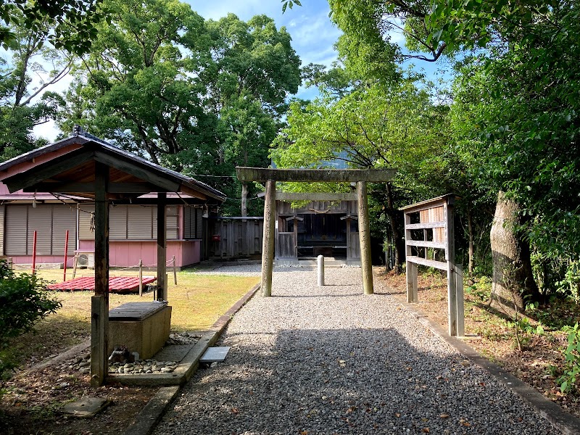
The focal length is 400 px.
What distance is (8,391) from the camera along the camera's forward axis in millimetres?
3844

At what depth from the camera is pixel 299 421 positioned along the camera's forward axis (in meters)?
3.40

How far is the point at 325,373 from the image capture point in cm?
462

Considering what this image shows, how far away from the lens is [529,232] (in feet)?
17.2

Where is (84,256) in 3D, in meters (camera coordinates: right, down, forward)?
(-8.35, 1.58, 16.06)

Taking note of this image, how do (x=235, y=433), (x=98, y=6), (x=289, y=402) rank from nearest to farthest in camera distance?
(x=235, y=433)
(x=289, y=402)
(x=98, y=6)

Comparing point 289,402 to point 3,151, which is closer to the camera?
point 289,402

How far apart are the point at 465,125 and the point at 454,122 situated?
146 cm

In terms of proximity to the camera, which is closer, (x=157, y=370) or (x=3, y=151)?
(x=157, y=370)

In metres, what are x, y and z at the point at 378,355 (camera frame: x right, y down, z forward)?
(1.18, 1.86, 5.31)

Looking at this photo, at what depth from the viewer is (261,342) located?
5.95m

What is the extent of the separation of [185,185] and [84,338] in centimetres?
317

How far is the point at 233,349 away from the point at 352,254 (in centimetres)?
1390

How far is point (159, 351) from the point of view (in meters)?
5.23

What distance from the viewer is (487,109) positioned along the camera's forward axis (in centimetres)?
500

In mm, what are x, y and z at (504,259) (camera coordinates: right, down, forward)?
(3873, 767, 7145)

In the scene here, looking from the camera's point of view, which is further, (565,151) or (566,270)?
(566,270)

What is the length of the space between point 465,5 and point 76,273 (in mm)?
15105

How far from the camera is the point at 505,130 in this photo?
4438mm

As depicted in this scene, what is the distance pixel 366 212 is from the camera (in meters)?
10.6

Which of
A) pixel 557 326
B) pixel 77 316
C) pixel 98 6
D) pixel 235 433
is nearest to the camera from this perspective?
pixel 235 433

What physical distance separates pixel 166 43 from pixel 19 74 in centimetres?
992

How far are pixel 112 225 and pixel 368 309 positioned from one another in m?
12.4
